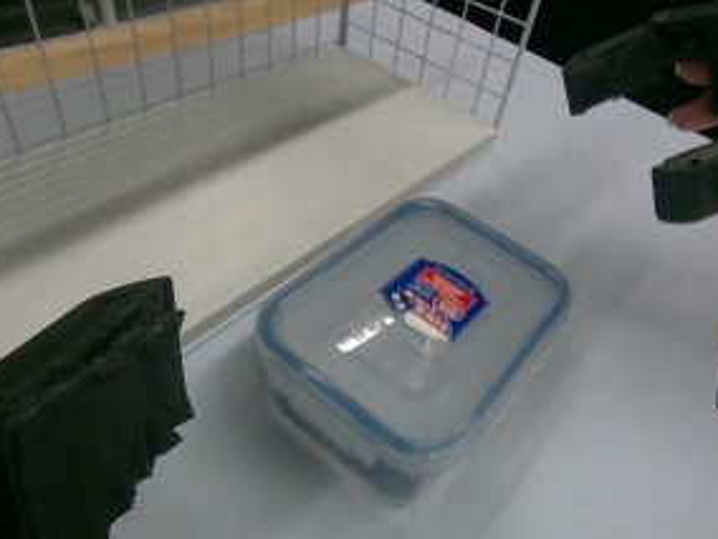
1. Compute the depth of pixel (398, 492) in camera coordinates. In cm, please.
21.8 centimeters
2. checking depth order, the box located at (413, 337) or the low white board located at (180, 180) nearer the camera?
the box
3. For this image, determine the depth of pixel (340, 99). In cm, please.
39.6 centimeters
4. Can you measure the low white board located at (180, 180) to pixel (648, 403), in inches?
10.7 inches
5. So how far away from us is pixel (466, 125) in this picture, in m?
0.397 meters
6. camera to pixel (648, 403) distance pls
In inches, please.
10.3 inches
